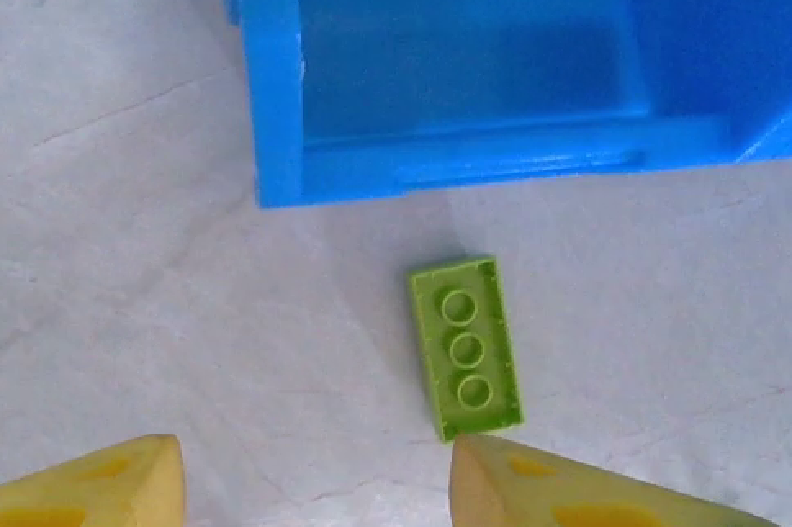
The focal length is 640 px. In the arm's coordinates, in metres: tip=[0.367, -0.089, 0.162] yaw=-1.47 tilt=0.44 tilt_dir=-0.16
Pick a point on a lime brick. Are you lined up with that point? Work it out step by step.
Lime brick: pixel (465, 346)
Where the gripper would land: (265, 310)
Offset right in the image ≈ 0.071 m
Offset up in the image ≈ -0.013 m
Image right, in the arm's axes = (cos(yaw), sin(yaw)) = (cos(-1.47), sin(-1.47)) = (0.101, -0.995)
Image up, in the arm's axes = (-sin(yaw), cos(yaw)) = (0.995, 0.101)
Move = offset right · image right + offset up · image up = 0.071 · (0.101, -0.995) + (-0.013) · (0.995, 0.101) = (-0.006, -0.072) m
New position = tip + move = (0.367, -0.089) + (-0.006, -0.072) = (0.361, -0.161) m
Length of the move = √((-0.006)² + (-0.072)²) = 0.072 m
Lined up (within 0.02 m)? 0.072 ≥ 0.02, so no
